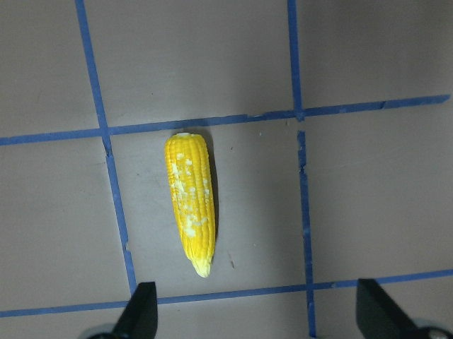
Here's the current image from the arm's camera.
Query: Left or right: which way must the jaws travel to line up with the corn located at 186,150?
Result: left
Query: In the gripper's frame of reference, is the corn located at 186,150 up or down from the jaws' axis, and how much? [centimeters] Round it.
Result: up 6cm
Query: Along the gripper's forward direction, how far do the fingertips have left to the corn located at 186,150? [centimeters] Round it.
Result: 20cm
